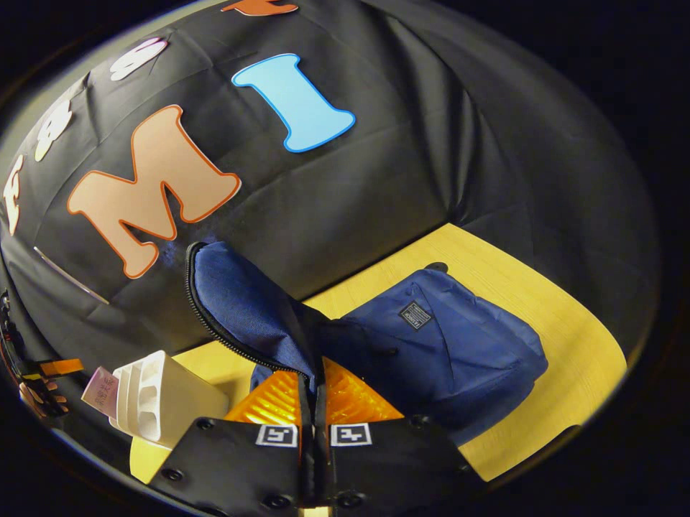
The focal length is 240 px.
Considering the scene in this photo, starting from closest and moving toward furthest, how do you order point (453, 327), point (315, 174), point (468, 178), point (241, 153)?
point (453, 327), point (241, 153), point (315, 174), point (468, 178)

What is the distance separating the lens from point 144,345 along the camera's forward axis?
463mm

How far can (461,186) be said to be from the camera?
0.509m

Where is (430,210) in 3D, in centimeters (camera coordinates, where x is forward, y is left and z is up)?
(53.3, -21.3, 13.5)

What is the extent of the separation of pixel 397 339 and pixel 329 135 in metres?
0.422

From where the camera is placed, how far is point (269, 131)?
35.1 centimetres

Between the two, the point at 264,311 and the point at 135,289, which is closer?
the point at 264,311

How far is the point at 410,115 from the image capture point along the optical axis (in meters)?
0.400

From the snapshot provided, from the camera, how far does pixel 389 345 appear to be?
0.307 m

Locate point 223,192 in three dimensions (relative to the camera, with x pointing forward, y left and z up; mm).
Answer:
(379, 228, 146)

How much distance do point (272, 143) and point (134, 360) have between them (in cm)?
86.4

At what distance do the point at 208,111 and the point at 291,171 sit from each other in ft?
0.734

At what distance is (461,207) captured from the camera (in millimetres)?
546

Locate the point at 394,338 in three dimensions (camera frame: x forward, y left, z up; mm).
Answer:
(313, -76, -131)

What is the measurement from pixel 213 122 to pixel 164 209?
218mm

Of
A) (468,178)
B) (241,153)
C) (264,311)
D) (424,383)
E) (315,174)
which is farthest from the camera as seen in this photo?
(468,178)

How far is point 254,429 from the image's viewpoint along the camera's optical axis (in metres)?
0.055

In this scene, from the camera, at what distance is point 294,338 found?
118mm

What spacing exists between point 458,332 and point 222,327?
290 mm

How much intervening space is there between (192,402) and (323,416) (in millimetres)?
375

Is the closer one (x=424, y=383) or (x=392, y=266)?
(x=424, y=383)

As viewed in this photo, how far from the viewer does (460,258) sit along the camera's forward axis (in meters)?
0.440

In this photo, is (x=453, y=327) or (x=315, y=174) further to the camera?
(x=315, y=174)
